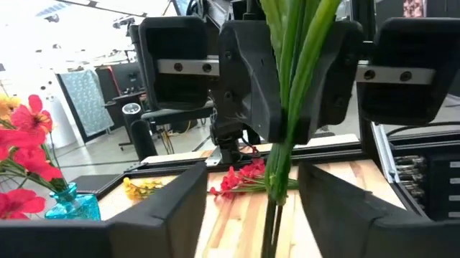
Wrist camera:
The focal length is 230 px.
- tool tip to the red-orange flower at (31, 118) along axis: 0.068m
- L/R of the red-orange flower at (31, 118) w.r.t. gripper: left
